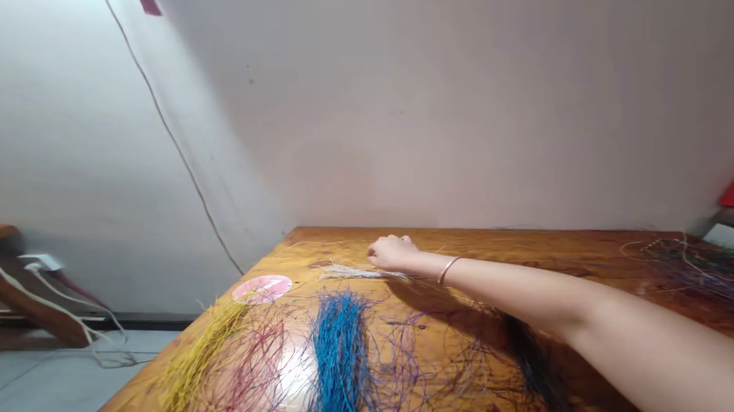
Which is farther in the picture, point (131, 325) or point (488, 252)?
point (131, 325)

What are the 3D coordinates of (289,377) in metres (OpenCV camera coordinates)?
(-0.104, 0.298, 0.295)

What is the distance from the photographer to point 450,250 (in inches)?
24.30

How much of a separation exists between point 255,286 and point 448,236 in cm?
51.7

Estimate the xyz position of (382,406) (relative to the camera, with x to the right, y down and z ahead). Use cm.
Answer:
(1.5, 30.9, 24.2)

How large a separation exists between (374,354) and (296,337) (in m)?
0.127

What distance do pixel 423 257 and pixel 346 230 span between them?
0.468 m

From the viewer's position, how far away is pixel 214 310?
434 millimetres

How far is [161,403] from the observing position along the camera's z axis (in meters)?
0.269

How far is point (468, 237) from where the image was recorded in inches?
27.45

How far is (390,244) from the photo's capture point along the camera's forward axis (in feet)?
1.428

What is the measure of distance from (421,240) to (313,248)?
29.7 centimetres

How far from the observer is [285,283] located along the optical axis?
0.515 meters

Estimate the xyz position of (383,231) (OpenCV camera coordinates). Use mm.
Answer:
(54, 110, 785)

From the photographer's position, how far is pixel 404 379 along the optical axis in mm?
272

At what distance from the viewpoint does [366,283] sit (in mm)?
486

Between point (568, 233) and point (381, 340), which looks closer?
point (381, 340)

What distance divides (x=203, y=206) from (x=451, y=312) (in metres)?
0.797

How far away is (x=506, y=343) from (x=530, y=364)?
0.174 feet

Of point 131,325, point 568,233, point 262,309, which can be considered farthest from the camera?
point 131,325

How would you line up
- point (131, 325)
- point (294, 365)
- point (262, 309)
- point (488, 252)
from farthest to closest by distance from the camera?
point (131, 325), point (488, 252), point (262, 309), point (294, 365)

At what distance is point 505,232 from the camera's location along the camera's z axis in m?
0.728

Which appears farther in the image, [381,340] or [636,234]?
[636,234]
